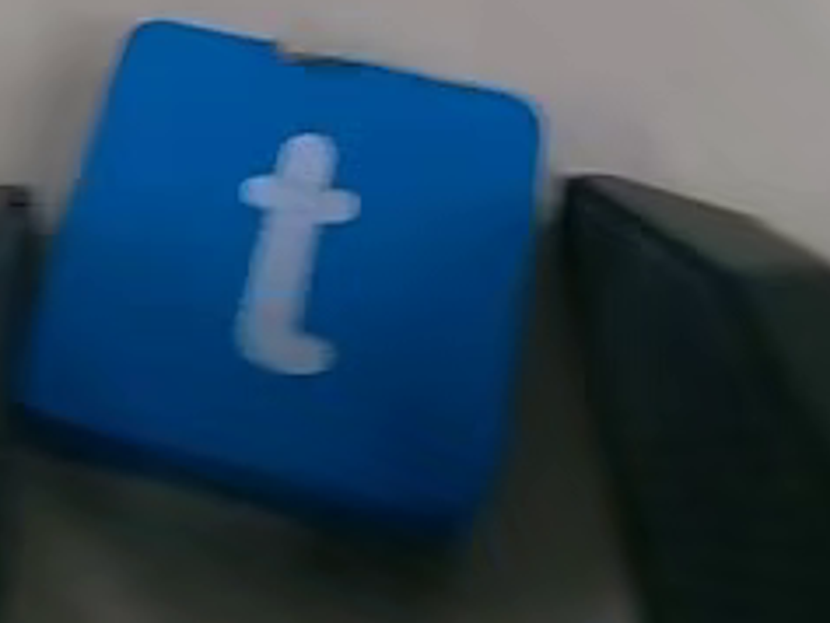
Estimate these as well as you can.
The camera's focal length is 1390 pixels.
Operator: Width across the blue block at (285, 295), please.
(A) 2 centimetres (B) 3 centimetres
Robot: B
